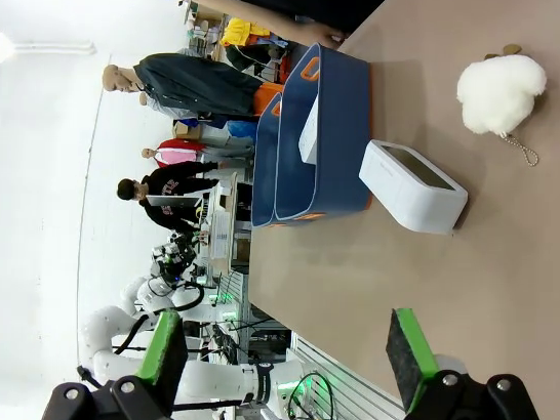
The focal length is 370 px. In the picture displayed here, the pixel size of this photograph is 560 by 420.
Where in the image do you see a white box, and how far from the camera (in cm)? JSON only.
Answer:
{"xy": [413, 185], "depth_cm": 33.6}

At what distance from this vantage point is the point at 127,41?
162.85 inches

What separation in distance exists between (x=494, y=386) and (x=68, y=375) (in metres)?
5.052

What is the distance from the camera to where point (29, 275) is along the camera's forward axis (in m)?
3.735

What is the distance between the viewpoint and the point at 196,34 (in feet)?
12.698

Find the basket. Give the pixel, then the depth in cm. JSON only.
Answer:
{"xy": [331, 139], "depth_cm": 51.8}

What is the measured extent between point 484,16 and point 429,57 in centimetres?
10.6

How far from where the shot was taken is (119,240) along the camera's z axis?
4173mm

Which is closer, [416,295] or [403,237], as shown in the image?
[416,295]

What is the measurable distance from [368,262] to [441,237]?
0.545ft

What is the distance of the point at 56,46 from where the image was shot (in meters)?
3.826

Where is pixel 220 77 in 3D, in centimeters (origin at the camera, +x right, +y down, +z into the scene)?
(-38.8, -86.6, 229.7)

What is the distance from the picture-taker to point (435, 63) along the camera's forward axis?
0.410 metres

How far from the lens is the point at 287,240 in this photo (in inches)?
36.04

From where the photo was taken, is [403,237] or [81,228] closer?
[403,237]

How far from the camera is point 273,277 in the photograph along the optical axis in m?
1.005

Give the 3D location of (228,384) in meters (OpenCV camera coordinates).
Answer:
(-0.151, 0.513, 1.001)

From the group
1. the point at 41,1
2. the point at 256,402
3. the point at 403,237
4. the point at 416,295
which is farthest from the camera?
the point at 41,1

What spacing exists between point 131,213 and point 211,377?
3.639 meters
